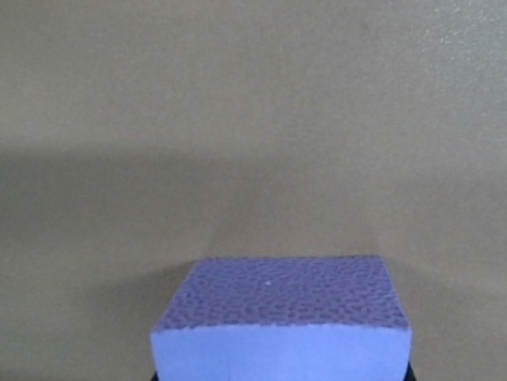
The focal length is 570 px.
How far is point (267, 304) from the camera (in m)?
0.133
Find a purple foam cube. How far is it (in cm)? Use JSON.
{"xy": [302, 326], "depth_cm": 12.1}
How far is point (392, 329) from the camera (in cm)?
12.3
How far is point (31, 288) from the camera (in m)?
0.182
